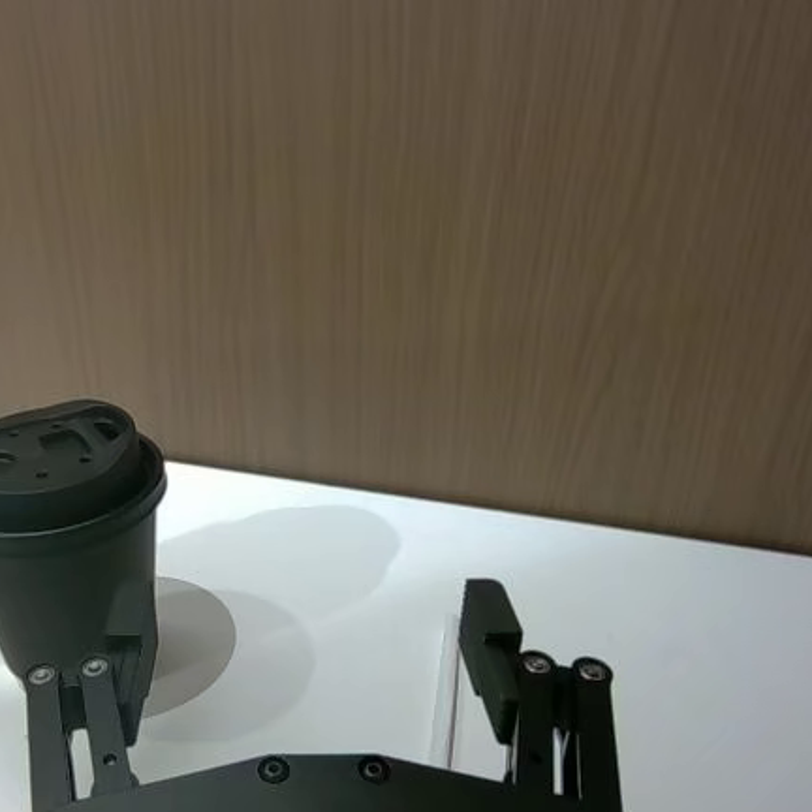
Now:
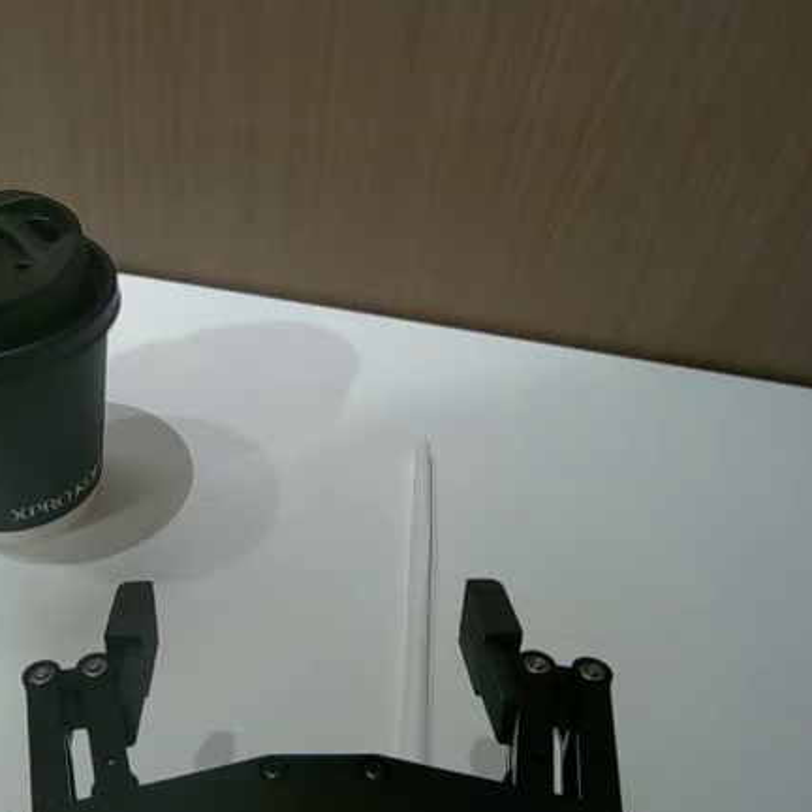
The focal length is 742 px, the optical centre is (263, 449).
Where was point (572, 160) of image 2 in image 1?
[579, 358]
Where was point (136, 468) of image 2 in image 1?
[188, 636]
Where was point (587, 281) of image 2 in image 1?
[612, 463]
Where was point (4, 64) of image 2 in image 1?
[98, 301]
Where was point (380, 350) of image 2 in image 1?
[419, 530]
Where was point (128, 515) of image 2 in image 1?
[174, 679]
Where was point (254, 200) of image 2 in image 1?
[303, 400]
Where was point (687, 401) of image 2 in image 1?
[727, 576]
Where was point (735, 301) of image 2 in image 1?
[762, 479]
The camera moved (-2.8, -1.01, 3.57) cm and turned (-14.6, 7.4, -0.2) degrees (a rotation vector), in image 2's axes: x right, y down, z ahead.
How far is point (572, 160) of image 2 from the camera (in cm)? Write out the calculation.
Same point in image 1: (579, 358)
Lens distortion: small
Without the rotation = (579, 358) rotated by (14.6, -7.4, 0.2) degrees = (488, 165)
Disparity in x = 488 - 572 = -84 px
Pixels from centre = 488 - 263 = 225 px
Depth = (focal length × move right - pixels from centre × move ahead) / disparity = (742 × (-2.8) - 225 × 3.57) / (-84) = (-2077.6 - 803.25) / (-84) = -2880.85 / (-84) = 34.3 cm
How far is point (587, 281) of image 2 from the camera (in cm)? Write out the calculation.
Same point in image 1: (612, 463)
Lens distortion: small
Without the rotation = (612, 463) rotated by (14.6, -7.4, 0.2) degrees = (509, 276)
Disparity in x = 509 - 587 = -78 px
Pixels from centre = 509 - 263 = 246 px
Depth = (focal length × move right - pixels from centre × move ahead) / disparity = (742 × (-2.8) - 246 × 3.57) / (-78) = (-2077.6 - 878.22) / (-78) = -2955.82 / (-78) = 37.9 cm
